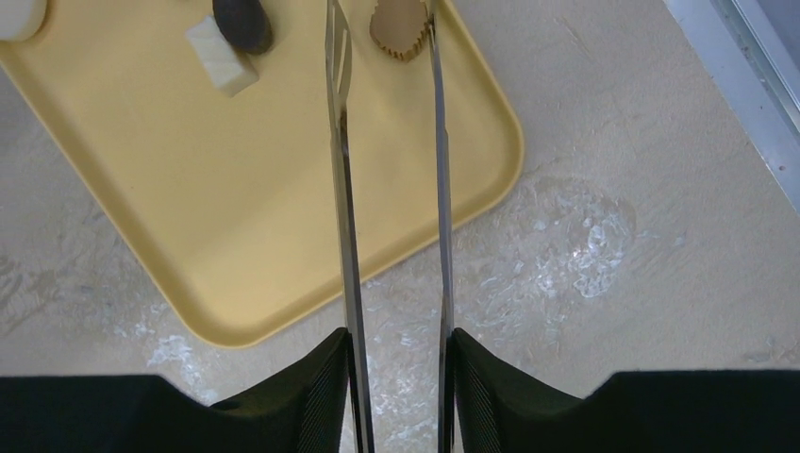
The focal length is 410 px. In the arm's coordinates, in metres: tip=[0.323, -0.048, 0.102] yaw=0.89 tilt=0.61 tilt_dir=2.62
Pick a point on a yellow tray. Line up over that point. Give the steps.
Yellow tray: pixel (201, 164)
Spot straight below the gripper: (419, 271)
Error right in the image ~ -0.125 m
Error up in the image ~ 0.062 m
Image right, in the arm's axes = (cos(yaw), sin(yaw)) = (cos(0.89), sin(0.89)) = (0.629, 0.777)
Image up, in the arm's axes = (-sin(yaw), cos(yaw)) = (-0.777, 0.629)
Move = error right * image right + error up * image up = -0.125 * (0.629, 0.777) + 0.062 * (-0.777, 0.629) = (-0.127, -0.058) m
Target = tip + move = (0.323, -0.048) + (-0.127, -0.058) = (0.196, -0.106) m
Length of the move = sqrt((-0.127)**2 + (-0.058)**2) = 0.140 m
Lined up to begin with (within 0.02 m)? 0.140 >= 0.02, so no
